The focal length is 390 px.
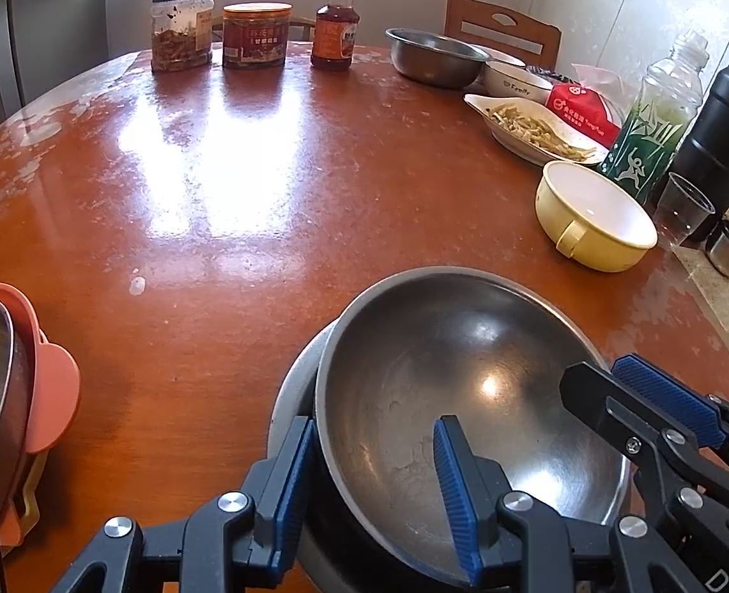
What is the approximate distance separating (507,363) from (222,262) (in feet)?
0.562

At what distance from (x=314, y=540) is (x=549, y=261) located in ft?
0.864

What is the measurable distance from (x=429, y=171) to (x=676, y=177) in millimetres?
292

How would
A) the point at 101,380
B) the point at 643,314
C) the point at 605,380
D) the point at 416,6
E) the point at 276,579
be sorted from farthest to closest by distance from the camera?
1. the point at 416,6
2. the point at 643,314
3. the point at 101,380
4. the point at 605,380
5. the point at 276,579

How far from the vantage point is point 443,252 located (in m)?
0.265

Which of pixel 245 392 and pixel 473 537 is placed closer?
pixel 473 537

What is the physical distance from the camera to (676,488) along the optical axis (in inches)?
2.53

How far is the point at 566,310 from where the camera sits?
0.816ft

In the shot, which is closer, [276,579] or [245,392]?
[276,579]

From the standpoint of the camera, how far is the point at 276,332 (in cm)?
20.2

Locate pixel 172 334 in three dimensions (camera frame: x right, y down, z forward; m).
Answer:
(-0.102, 0.019, 0.190)

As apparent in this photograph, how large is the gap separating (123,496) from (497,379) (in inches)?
6.78

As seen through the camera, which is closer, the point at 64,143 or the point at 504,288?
the point at 504,288

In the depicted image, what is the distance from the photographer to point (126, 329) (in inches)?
7.36

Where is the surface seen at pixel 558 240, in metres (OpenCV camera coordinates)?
(0.147, -0.045, 0.273)

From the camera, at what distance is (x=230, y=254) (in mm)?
234

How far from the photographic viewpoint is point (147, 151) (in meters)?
0.307

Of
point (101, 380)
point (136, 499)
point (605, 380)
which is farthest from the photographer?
point (101, 380)

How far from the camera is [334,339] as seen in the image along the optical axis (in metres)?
0.122

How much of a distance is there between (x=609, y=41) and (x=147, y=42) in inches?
59.31

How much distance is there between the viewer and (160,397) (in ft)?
0.544

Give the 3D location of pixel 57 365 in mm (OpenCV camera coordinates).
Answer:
(-128, 25, 124)

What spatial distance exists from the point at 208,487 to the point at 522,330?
15.0 cm
